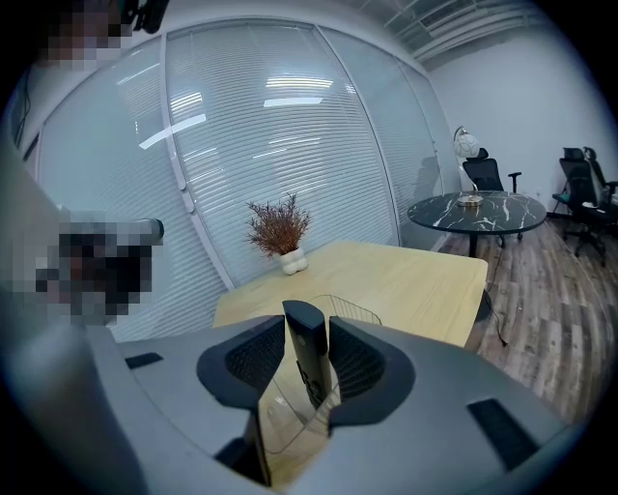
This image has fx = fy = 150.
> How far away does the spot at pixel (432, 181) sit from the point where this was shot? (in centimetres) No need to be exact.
About 111 centimetres.
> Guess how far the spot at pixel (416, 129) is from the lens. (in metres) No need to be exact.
About 0.94 metres.
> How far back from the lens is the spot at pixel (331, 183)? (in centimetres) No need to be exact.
About 71 centimetres.
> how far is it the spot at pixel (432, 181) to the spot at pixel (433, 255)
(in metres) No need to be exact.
About 1.37 metres.
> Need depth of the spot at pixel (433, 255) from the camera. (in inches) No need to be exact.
About 13 inches.
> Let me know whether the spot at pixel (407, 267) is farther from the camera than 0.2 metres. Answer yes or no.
Yes.
